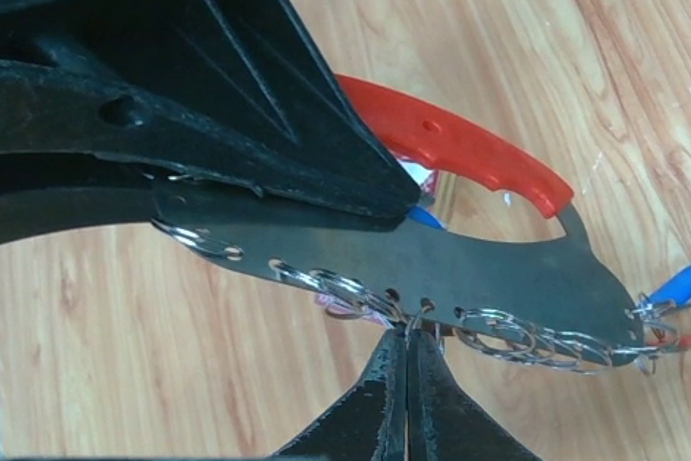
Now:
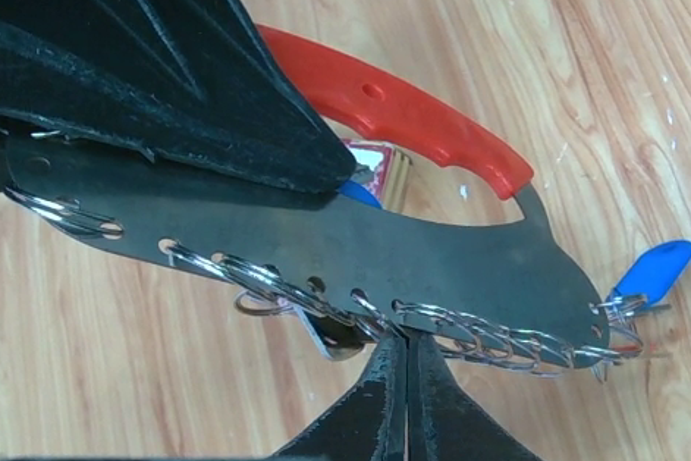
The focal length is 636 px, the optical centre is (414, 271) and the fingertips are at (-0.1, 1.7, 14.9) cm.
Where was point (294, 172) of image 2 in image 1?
[371, 201]
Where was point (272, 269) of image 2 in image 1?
[357, 282]
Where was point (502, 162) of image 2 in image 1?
[545, 185]
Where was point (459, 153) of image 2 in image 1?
[508, 179]
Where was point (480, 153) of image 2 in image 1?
[526, 178]
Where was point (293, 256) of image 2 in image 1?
[373, 271]
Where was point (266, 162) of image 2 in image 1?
[349, 194]
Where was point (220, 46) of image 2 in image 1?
[309, 97]
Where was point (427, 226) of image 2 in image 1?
[482, 244]
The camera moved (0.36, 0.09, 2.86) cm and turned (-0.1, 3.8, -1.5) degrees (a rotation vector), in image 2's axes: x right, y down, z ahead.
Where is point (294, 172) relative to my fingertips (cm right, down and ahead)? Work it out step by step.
Same point in image 1: (371, 201)
Lens distortion: small
Without the rotation = (371, 201) rotated by (0.1, -3.8, 1.5) degrees = (330, 198)
Parallax in x = 330 − 294 = 36 px
Pixels from centre = 330 − 414 = -84 px
Depth = (focal length × move right − pixels from centre × move ahead) / parallax = (636 × 0.36 − (-84) × 2.86) / 36 = (228.96 − (-240.24)) / 36 = 469.2 / 36 = 13.0 cm
Right of the camera = (x − centre x) × depth / focal length = (294 − 414) × 13.0 / 636 = -2.5 cm
Down from the camera = (y − centre y) × depth / focal length = (172 − 271) × 13.0 / 636 = -2.0 cm
Offset = (right, down, depth) − fingertips = (-2.5, -2.0, 13.0) − (-0.1, 1.7, 14.9) = (-2.4, -3.7, -1.9) cm
Between the fingers? no
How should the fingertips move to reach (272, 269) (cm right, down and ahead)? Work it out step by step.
Same point in image 1: (357, 282)
Lens distortion: small
Without the rotation = (357, 282) rotated by (0.1, -3.8, 1.5) degrees = (314, 279)
Parallax in x = 314 − 272 = 42 px
Pixels from centre = 314 − 414 = -100 px
Depth = (focal length × move right − pixels from centre × move ahead) / parallax = (636 × 0.36 − (-100) × 2.86) / 42 = (228.96 − (-286)) / 42 = 514.96 / 42 = 12.3 cm
Right of the camera = (x − centre x) × depth / focal length = (272 − 414) × 12.3 / 636 = -2.7 cm
Down from the camera = (y − centre y) × depth / focal length = (269 − 271) × 12.3 / 636 = 0.0 cm
Offset = (right, down, depth) − fingertips = (-2.7, 0.0, 12.3) − (-0.1, 1.7, 14.9) = (-2.6, -1.7, -2.6) cm
Between the fingers? no
